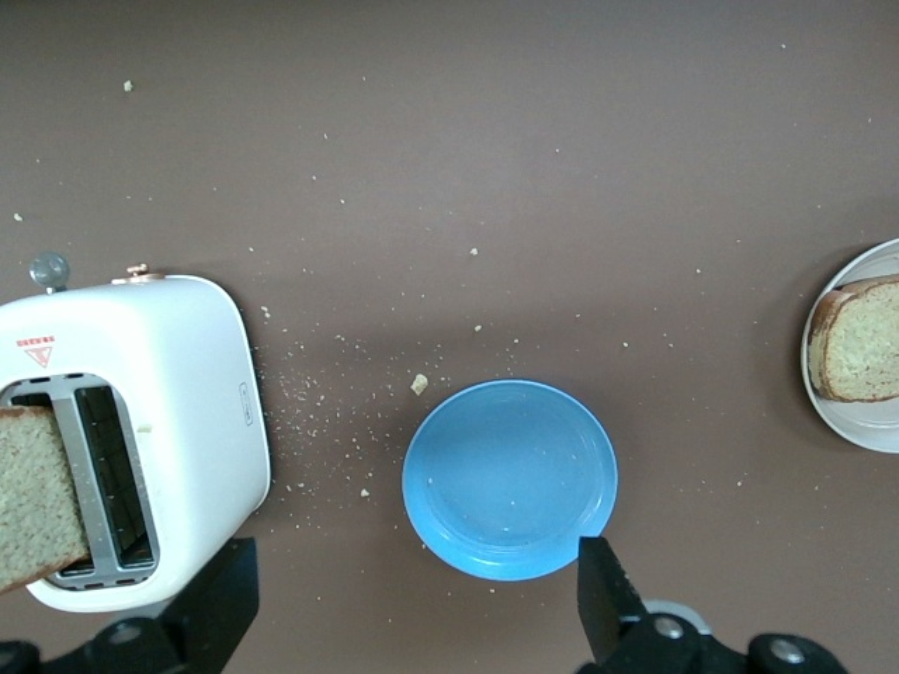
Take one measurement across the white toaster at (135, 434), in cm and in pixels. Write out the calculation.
Physical size ~ 22.2 cm
Opposite edges: (112, 283), (161, 599)
Size in pixels = sqrt((161 - 112)**2 + (599 - 283)**2) = 320 px
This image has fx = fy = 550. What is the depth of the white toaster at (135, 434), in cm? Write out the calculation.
Distance = focal length * physical size / size in pixels = 550 * 22.2 / 320 = 38.2 cm
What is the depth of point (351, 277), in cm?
49.4
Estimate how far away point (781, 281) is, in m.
0.492
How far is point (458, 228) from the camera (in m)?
0.486
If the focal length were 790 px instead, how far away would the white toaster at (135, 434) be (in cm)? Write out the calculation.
Distance = focal length * physical size / size in pixels = 790 * 22.2 / 320 = 54.8 cm
